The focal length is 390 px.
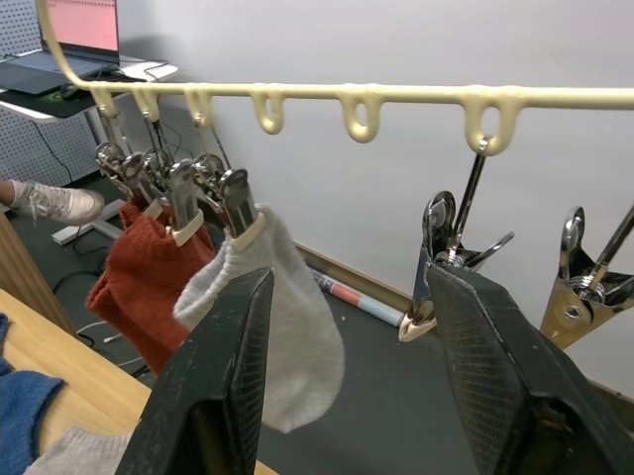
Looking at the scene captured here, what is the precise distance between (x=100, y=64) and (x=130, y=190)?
1.089 m

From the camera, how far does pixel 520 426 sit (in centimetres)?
6.0

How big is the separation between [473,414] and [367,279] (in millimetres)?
1141

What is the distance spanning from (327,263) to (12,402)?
99.9 centimetres

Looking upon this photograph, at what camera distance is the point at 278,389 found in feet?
0.903

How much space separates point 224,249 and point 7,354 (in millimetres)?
282

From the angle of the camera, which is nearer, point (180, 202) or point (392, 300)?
point (180, 202)

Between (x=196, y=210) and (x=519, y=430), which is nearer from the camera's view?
(x=519, y=430)

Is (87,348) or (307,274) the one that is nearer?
(307,274)

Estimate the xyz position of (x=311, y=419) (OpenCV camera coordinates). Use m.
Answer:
(-0.005, 0.140, 0.293)

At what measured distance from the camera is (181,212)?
20.9 cm

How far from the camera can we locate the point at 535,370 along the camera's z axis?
0.061m

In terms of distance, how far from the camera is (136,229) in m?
0.215

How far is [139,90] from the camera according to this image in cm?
17.8

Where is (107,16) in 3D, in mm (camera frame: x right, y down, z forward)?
(-585, -609, 1044)

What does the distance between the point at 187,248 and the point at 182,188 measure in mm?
40

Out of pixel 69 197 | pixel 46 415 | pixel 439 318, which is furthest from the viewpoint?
pixel 69 197

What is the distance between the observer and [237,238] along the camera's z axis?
0.199 meters

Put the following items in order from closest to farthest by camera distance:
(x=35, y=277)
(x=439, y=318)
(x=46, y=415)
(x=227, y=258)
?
(x=439, y=318)
(x=227, y=258)
(x=46, y=415)
(x=35, y=277)

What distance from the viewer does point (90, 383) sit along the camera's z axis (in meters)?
0.318

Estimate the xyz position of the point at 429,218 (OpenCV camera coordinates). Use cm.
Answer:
(5.1, -0.8, 17.5)

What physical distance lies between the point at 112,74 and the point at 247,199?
105.3 centimetres

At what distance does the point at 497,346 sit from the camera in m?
0.066
